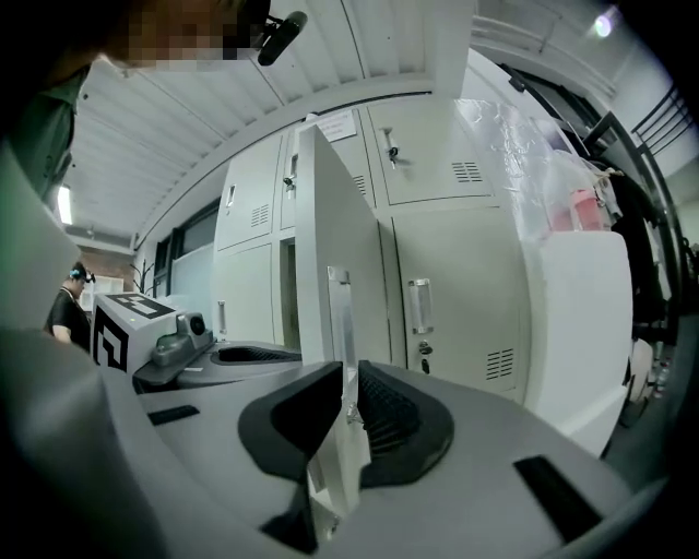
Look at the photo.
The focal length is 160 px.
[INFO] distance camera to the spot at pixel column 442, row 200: 32.0 cm
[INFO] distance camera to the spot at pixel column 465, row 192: 31.0 cm
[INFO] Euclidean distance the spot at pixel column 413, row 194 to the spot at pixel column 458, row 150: 19.7 cm
